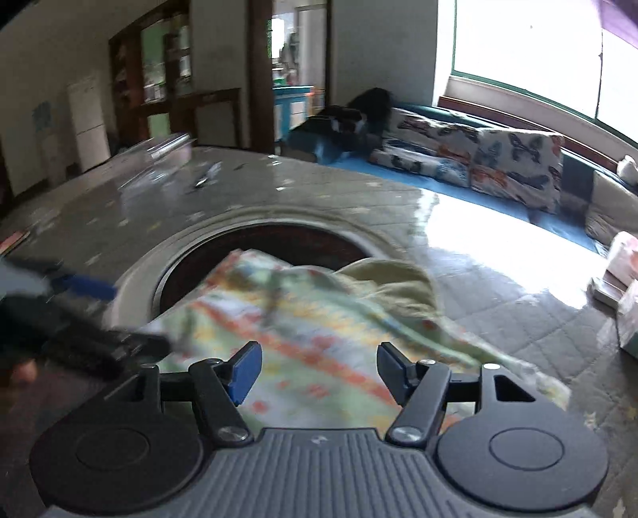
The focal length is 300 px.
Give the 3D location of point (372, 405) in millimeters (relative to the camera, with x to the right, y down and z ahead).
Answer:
(32, 77, 164)

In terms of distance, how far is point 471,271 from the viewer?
303 millimetres

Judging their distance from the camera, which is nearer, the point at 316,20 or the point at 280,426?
the point at 280,426

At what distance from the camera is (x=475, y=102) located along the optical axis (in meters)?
1.888

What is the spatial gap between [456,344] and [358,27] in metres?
2.277

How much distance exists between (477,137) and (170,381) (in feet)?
6.129

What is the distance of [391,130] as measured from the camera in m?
1.682

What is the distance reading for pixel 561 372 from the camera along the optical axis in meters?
0.190

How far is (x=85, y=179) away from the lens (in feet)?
9.572

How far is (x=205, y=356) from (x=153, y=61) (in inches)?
196.65

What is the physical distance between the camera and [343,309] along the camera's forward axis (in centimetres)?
23.3

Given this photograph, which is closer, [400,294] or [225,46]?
[400,294]

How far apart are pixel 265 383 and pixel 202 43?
3.363 m

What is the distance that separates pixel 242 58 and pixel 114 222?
8.498ft

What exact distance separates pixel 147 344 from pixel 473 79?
9.177 feet

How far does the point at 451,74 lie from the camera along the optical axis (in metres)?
1.937

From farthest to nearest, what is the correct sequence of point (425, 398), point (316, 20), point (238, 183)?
point (316, 20), point (238, 183), point (425, 398)

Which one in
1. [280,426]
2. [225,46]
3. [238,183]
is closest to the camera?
[280,426]

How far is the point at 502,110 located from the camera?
1.797 metres

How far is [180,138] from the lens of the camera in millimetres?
556

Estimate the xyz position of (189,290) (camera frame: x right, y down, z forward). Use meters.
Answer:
(-0.131, 0.014, 0.280)

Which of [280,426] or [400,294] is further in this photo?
[400,294]

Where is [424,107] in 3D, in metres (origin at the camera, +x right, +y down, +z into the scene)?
(0.692, -1.102, 1.628)
